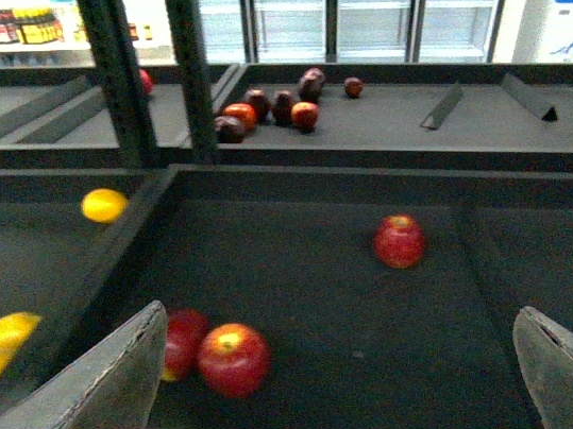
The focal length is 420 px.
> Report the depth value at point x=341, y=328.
I'd estimate 0.600 m.
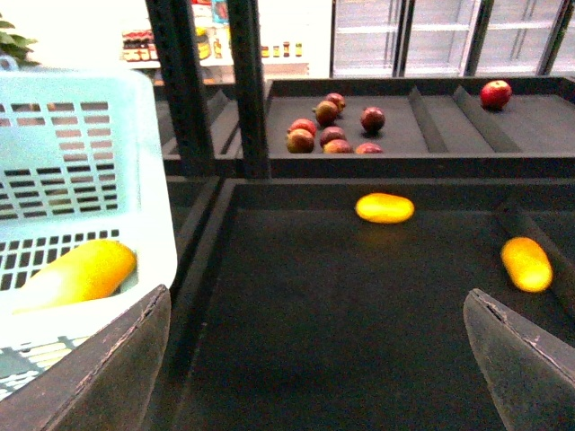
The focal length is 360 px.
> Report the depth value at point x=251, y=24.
I'd estimate 0.575 m.
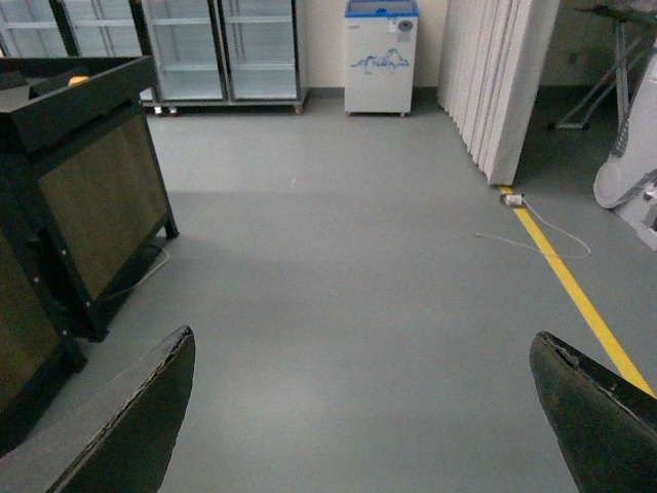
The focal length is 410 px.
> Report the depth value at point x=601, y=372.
I'd estimate 0.081 m.
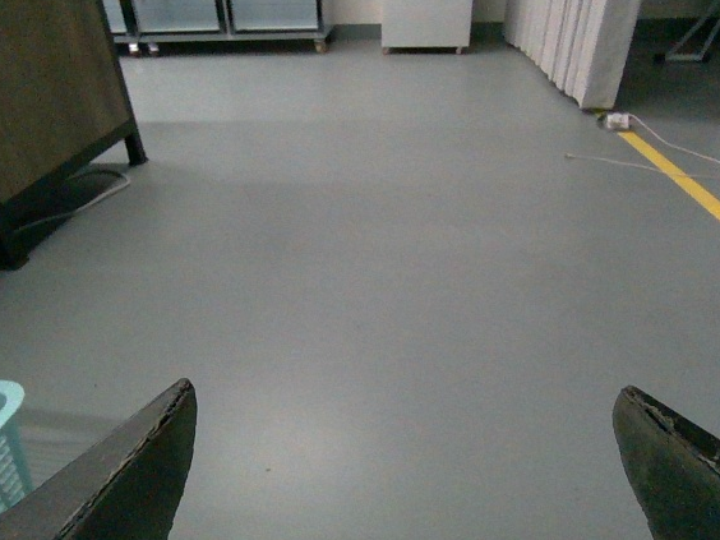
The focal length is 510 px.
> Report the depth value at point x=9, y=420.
I'd estimate 0.513 m.
